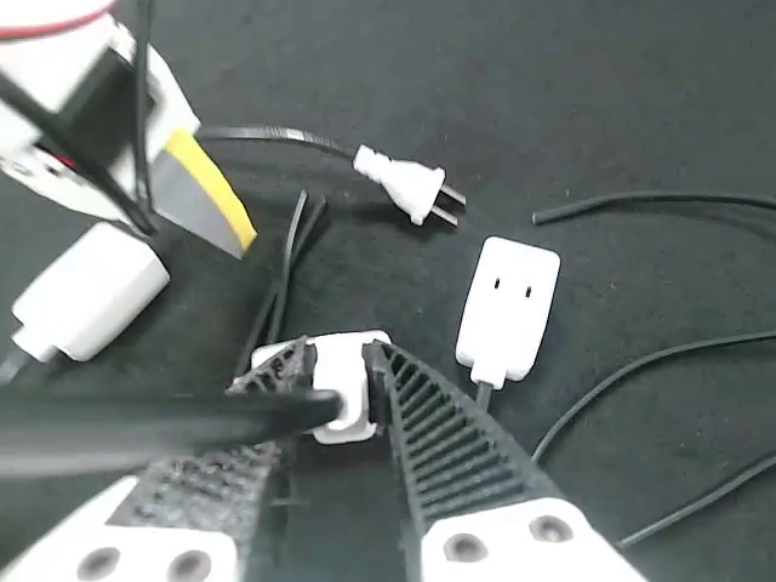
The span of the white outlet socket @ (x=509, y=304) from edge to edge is 2.9 cm.
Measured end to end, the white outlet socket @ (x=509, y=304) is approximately 5.5 cm.
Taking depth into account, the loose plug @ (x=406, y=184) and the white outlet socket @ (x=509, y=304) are 7.0 cm apart.
